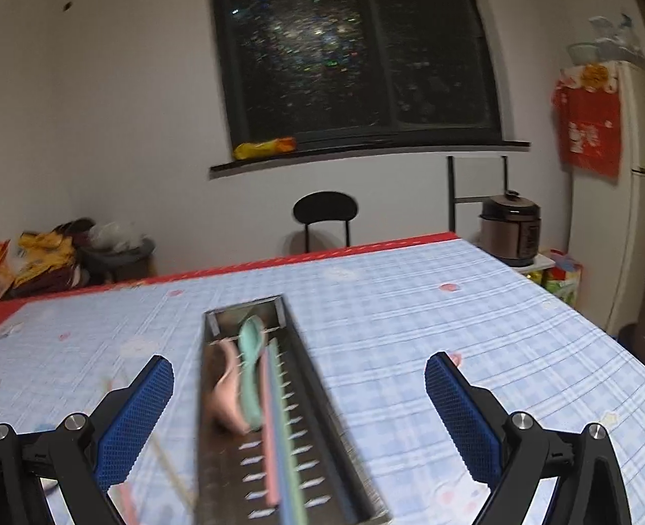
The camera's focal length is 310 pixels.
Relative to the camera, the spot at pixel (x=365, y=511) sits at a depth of 123 millimetres.
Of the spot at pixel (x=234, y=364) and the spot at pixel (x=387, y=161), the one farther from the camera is the spot at pixel (x=387, y=161).
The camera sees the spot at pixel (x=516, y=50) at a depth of 1140 millimetres.
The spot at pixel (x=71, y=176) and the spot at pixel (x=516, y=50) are 2364 millimetres apart.
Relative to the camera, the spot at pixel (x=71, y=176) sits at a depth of 1093 millimetres.
